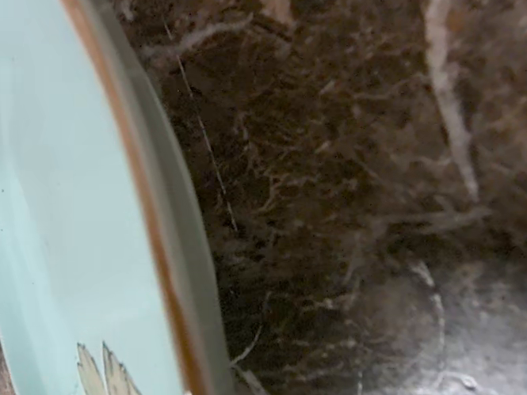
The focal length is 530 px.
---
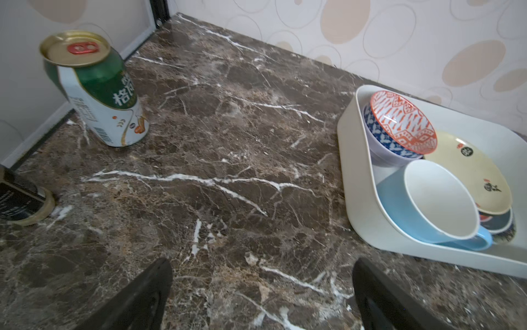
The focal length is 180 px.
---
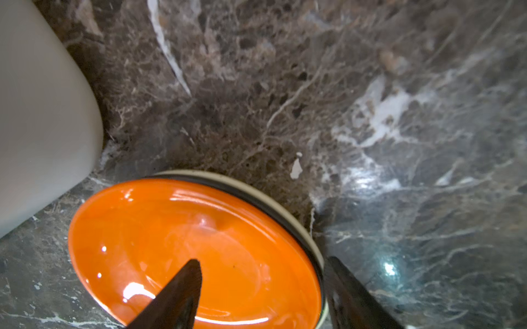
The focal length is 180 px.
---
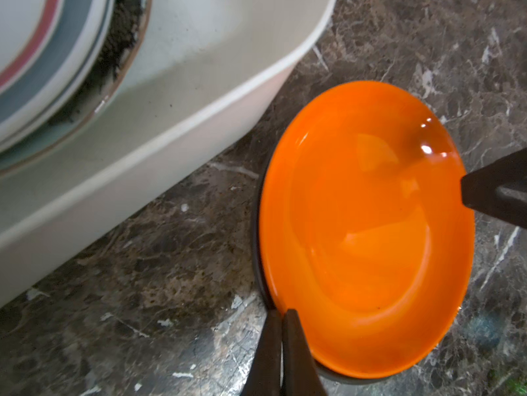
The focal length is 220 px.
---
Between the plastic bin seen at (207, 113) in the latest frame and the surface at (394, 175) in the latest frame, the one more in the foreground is the plastic bin seen at (207, 113) in the latest frame.
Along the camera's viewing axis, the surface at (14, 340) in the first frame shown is 8.2 inches out.
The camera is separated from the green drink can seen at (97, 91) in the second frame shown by 7.3 inches.
